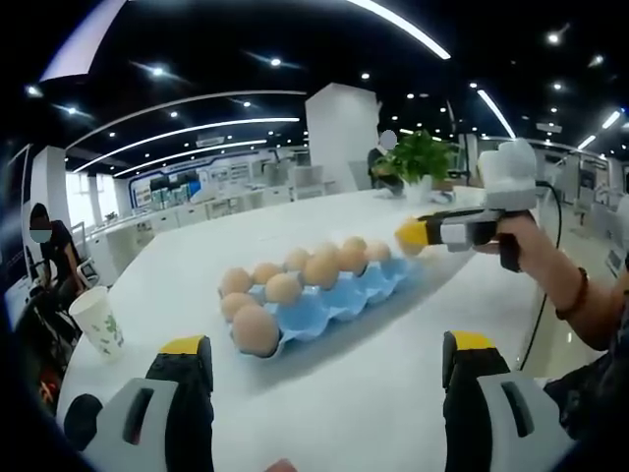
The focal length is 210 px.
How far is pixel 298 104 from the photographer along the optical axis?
415.3cm

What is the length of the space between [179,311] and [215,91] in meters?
4.25

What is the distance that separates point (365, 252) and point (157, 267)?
1.654 feet

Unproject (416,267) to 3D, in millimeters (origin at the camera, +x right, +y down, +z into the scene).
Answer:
(124, 38, 259)

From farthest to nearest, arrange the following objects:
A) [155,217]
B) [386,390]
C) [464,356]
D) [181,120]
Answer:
1. [181,120]
2. [155,217]
3. [386,390]
4. [464,356]

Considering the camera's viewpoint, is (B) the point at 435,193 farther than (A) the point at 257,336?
Yes

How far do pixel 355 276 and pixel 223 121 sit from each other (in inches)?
206.81

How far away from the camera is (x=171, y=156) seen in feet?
14.00

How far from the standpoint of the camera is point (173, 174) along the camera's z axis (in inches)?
171.72

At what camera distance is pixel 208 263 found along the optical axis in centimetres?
42.0

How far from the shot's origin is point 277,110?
4.27m

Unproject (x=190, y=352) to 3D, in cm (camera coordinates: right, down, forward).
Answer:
(-6.5, 5.5, 7.6)

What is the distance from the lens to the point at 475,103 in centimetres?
312.0

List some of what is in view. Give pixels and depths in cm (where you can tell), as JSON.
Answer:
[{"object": "paper cup", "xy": [98, 320]}, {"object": "egg tray", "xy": [324, 310]}, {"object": "table", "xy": [373, 393], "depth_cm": 12.8}]

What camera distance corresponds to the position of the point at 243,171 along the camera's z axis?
5.27 metres

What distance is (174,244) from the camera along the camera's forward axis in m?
0.60

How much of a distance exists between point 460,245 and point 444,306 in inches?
3.07

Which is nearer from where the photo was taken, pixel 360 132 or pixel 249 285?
pixel 249 285
